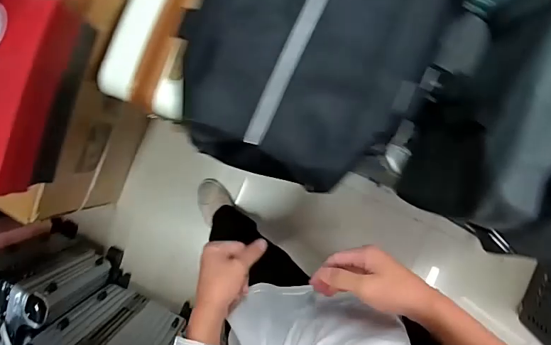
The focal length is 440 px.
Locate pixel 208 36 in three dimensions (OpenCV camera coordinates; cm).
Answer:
(-6.9, -13.6, 42.2)

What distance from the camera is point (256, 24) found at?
1.388ft

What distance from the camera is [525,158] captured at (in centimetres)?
41.0

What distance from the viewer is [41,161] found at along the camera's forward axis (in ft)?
2.423

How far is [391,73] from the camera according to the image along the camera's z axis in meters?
0.430

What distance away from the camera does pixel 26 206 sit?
795 mm

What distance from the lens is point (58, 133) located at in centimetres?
77.2

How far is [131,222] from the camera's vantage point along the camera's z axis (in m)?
1.312

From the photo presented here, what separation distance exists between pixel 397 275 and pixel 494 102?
222 millimetres

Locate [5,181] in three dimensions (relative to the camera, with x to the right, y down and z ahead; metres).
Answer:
(-0.441, 0.011, 0.614)

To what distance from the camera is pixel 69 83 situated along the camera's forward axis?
2.444 feet

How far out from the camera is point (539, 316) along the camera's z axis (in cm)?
113.0

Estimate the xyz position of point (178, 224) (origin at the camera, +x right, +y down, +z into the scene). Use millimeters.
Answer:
(-304, 158, 1331)
